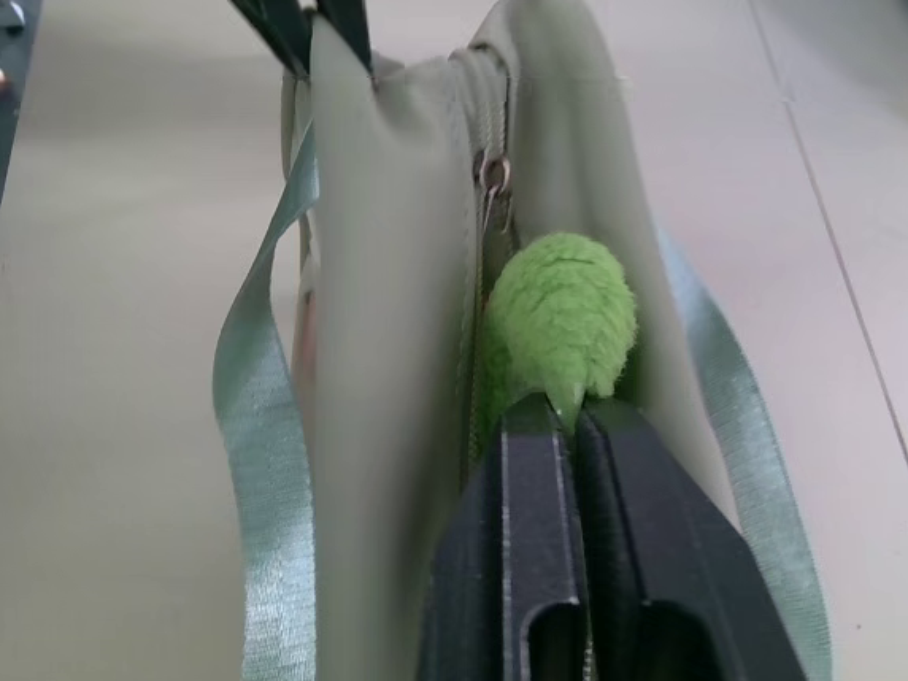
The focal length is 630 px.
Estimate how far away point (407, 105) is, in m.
0.122
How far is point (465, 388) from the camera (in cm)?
10.7
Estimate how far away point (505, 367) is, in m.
0.099
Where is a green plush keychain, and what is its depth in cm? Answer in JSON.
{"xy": [557, 326], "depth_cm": 9.1}
